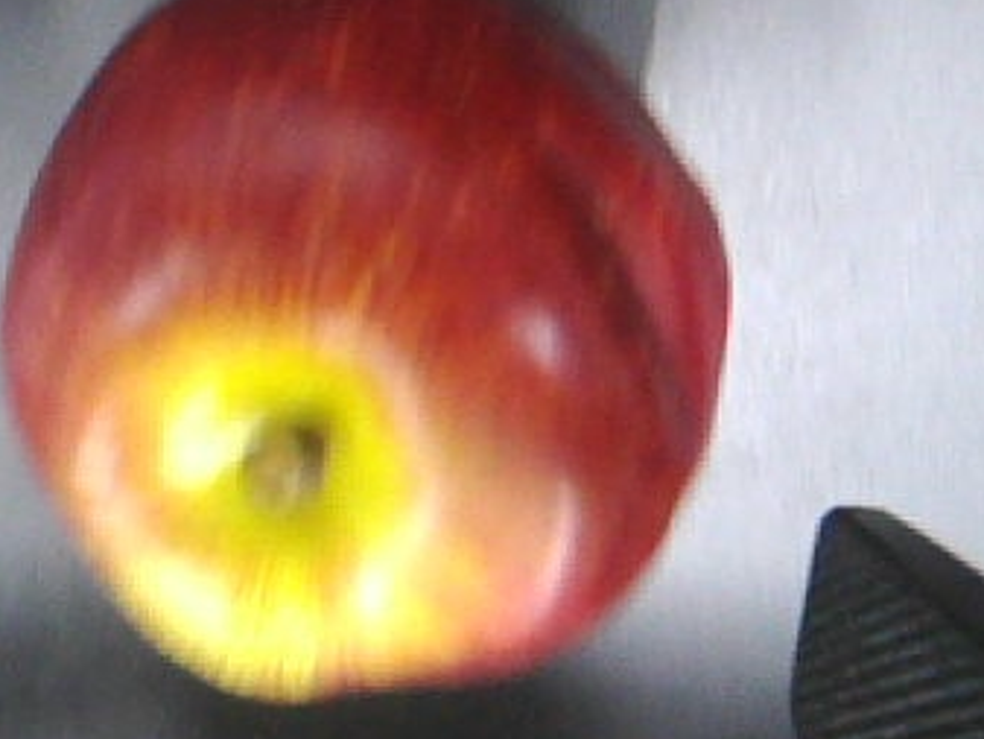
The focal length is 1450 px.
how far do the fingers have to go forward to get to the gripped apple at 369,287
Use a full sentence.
The approach-axis offset between the TCP and the gripped apple at 369,287 is 11 millimeters.
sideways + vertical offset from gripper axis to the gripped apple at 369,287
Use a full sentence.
The alignment correction needed for the gripped apple at 369,287 in the tool frame is 2 millimeters to the right and 26 millimeters up.
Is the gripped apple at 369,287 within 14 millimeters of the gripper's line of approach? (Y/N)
N
